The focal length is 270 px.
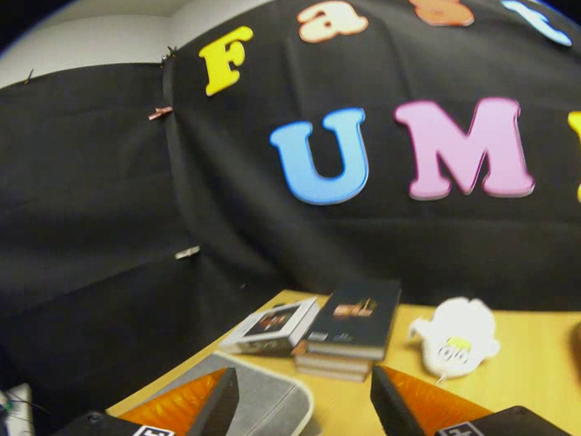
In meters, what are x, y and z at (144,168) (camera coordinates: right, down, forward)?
(-0.629, -0.268, 1.048)

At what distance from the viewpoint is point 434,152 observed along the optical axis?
653mm

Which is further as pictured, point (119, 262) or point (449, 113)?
point (119, 262)

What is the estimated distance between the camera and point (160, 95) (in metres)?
1.193

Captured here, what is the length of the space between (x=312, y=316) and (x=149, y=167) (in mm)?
976

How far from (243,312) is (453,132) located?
1082 mm

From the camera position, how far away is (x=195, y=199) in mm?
1136

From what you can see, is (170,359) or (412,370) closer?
(412,370)

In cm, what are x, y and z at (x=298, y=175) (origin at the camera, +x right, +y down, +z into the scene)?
(2.6, -16.5, 90.2)

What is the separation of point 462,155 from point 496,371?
2.010ft

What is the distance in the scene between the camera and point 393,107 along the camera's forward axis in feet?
2.250

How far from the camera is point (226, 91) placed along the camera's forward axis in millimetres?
994

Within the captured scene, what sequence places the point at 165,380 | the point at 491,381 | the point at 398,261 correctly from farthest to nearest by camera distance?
the point at 398,261
the point at 165,380
the point at 491,381

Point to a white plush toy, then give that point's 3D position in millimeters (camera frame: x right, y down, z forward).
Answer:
(456, 336), at (313, 246, 395)

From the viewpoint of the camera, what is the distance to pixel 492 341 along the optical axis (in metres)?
0.369

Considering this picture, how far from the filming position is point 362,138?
759 mm

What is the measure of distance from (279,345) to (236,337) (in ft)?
0.500

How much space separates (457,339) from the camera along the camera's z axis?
390mm
